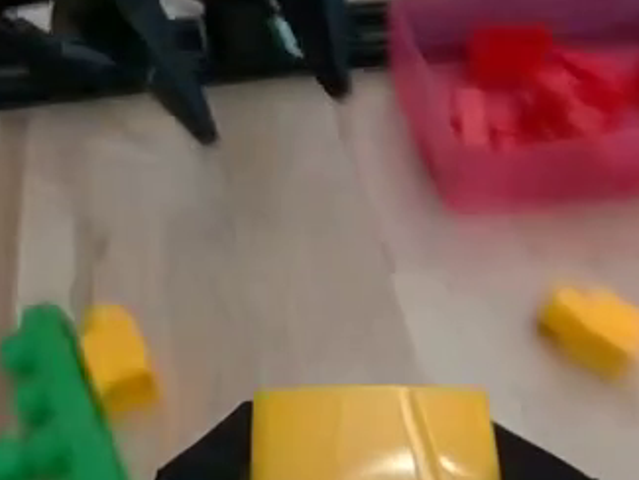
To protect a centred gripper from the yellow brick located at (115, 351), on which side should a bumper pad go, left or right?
left

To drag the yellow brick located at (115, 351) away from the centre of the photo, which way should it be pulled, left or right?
left

